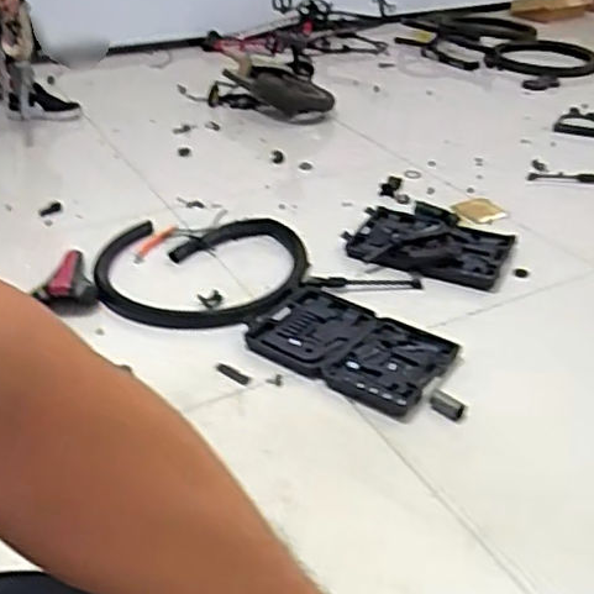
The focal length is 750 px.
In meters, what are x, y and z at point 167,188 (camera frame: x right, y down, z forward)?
(-0.375, -0.315, 2.157)

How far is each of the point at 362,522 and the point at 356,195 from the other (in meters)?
1.110

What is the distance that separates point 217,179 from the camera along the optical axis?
213.8 cm

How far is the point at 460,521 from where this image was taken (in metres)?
1.177

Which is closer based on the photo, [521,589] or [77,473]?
[77,473]

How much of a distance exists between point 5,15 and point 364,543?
174.5 centimetres

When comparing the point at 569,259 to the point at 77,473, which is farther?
the point at 569,259

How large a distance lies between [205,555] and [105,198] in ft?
6.674

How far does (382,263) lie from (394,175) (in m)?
0.483

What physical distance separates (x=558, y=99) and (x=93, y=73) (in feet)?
5.617

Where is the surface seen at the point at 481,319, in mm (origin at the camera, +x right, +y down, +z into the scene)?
(387, 45, 1593)

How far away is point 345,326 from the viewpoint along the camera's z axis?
1537 millimetres

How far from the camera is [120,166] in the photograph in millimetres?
2278

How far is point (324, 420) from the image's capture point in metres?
1.334

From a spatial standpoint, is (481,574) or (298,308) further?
(298,308)

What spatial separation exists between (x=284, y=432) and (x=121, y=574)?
98.1cm

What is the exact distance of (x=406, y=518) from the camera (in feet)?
3.912

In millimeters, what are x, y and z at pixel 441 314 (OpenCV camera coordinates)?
(306, 35, 1601)

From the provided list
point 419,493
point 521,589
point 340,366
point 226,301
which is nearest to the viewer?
point 521,589

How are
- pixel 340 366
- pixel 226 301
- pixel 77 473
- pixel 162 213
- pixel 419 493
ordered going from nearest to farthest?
1. pixel 77 473
2. pixel 419 493
3. pixel 340 366
4. pixel 226 301
5. pixel 162 213

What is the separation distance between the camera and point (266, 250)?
5.898ft

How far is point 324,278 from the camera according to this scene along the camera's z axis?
171.3 centimetres

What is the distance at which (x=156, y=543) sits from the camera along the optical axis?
33.4 cm
